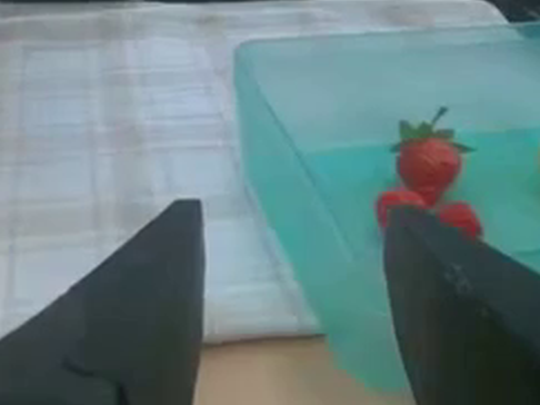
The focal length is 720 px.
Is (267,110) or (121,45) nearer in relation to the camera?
(267,110)

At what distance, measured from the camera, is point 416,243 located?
0.306ft

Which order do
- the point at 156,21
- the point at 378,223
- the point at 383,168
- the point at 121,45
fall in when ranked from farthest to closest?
the point at 156,21 > the point at 121,45 > the point at 383,168 > the point at 378,223

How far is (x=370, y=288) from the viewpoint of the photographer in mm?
251

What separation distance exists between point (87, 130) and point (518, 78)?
263mm

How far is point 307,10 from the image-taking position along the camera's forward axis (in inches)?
23.31

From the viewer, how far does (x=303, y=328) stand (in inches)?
12.22

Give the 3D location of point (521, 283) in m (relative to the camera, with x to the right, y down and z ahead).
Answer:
(0.026, 0.008, 0.079)

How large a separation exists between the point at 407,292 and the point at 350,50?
313mm

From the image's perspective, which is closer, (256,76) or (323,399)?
(323,399)

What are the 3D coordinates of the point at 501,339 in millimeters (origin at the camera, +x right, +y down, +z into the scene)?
(22, 13, 72)

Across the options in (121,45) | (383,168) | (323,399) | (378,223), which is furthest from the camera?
(121,45)

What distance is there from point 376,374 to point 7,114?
274 mm

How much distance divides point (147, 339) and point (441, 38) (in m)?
0.376

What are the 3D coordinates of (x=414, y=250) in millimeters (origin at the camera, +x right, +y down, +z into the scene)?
(18, 6, 94)

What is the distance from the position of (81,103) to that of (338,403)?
0.256 meters

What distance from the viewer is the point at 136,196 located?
0.372 m

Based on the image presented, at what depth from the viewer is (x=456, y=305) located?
0.082 meters

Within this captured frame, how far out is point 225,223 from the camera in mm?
361

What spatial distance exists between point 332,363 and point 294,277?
0.045 meters

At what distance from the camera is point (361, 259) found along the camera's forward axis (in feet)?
0.805

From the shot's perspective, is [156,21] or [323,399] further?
[156,21]

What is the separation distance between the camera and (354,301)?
10.29 inches
